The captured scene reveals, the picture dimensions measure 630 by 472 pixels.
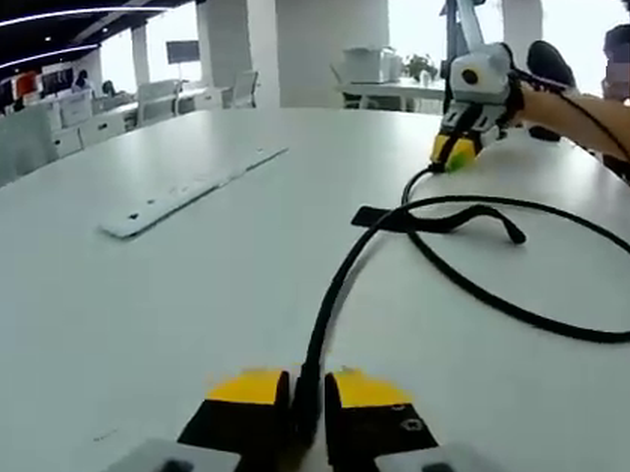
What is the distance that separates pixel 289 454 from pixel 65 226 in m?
0.319

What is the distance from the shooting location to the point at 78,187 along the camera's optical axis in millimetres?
377

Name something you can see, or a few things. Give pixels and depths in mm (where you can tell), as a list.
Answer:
- white desk (20, 299)
- flat white strip (190, 194): 308 mm
- black cable (548, 322)

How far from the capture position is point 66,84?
333.7cm

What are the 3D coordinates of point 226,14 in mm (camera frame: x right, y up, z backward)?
(-1160, 2940, -3356)

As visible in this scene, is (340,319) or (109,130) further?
(109,130)

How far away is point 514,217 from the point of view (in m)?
0.249

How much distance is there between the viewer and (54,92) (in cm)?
319.5

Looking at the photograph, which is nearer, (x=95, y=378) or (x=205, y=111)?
(x=95, y=378)

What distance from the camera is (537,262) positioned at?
0.617 ft

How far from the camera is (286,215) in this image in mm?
267

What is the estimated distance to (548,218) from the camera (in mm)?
242

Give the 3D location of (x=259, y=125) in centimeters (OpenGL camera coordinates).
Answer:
(-12.1, 24.2, -66.1)

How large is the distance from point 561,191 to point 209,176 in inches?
16.99

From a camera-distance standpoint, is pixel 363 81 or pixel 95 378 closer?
pixel 95 378

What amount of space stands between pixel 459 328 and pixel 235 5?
175.93 inches

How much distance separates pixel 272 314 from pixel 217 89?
3195 mm

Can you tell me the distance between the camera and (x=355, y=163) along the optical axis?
1.269ft
